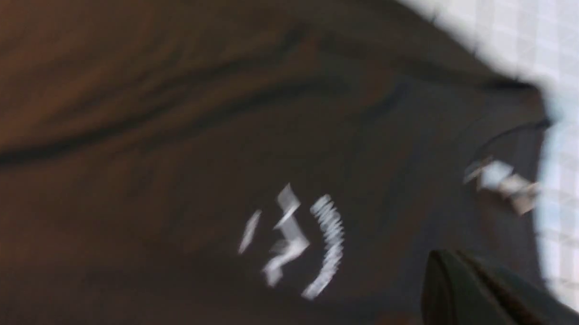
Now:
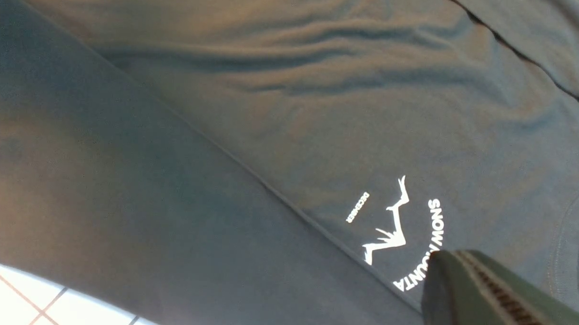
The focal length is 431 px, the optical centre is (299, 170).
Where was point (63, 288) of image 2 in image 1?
out of view
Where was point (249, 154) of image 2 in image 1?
[129, 213]
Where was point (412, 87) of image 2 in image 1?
[274, 98]
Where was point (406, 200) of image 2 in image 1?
[298, 204]
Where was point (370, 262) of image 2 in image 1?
[279, 279]
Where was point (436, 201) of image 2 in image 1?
[326, 196]
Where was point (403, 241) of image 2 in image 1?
[306, 245]
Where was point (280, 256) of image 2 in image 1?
[188, 301]
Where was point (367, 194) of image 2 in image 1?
[259, 211]
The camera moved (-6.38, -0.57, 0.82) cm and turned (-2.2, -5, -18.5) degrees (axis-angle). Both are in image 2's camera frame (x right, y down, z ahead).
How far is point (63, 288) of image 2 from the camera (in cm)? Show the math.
Match in image 1: out of view, so can't triangulate
Depth ≈ 28.7 cm
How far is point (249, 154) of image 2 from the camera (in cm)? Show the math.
Match in image 1: (129, 213)
Lens distortion: small
With the camera's turn undone = (129, 213) rotated by (2.2, 5, 18.5) degrees = (169, 147)
Shift in x = 169 - 249 = -80 px
Pixels from centre = 169 - 299 = -130 px
Depth = (focal length · move right - pixels from centre · move ahead) / shift = (431 · (-6.38) - (-130) · 0.82) / (-80) = (-2749.78 - (-106.6)) / (-80) = -2643.18 / (-80) = 33.0 cm
